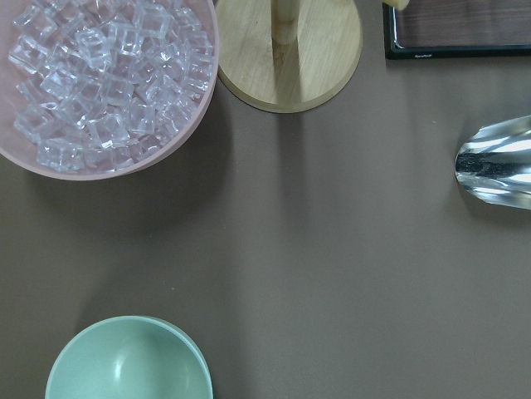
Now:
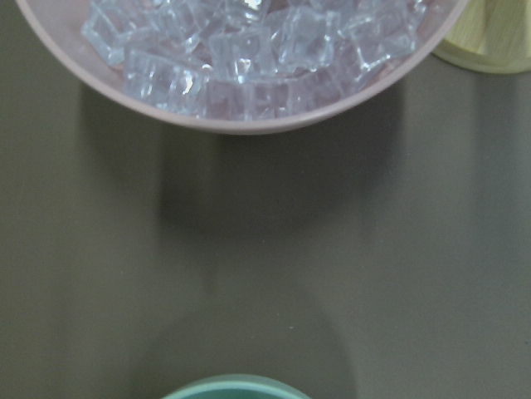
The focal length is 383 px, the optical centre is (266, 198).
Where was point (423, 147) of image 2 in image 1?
[246, 165]
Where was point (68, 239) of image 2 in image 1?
[26, 248]
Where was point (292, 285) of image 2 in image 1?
[171, 261]
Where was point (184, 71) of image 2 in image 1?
[70, 147]
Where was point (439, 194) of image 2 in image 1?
[258, 194]
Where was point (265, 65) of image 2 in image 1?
[122, 134]
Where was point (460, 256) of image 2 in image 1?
[274, 231]
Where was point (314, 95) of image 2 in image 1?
[149, 149]
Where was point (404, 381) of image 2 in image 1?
[246, 313]
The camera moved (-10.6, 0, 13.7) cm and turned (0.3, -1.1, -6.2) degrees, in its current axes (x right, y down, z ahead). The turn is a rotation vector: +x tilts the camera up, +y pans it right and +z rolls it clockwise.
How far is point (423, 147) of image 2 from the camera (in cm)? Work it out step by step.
In image 1: (246, 165)
Lens distortion: small
Corrected for the turn = (246, 165) rotated by (-0.3, 1.1, 6.2) degrees = (257, 165)
Parallax in x = 257 - 423 = -166 px
Pixels from centre = 257 - 266 = -9 px
Depth = (focal length * move right - pixels from centre * move ahead) / parallax = (383 * (-10.6) - (-9) * 13.7) / (-166) = (-4059.8 - (-123.3)) / (-166) = -3936.5 / (-166) = 23.7 cm
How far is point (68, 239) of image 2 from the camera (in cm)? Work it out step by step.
In image 1: (26, 248)
Lens distortion: small
Corrected for the turn = (26, 248) rotated by (-0.3, 1.1, 6.2) degrees = (32, 224)
Parallax in x = 32 - 68 = -36 px
Pixels from centre = 32 - 266 = -234 px
Depth = (focal length * move right - pixels from centre * move ahead) / parallax = (383 * (-10.6) - (-234) * 13.7) / (-36) = (-4059.8 - (-3205.8)) / (-36) = -854 / (-36) = 23.7 cm
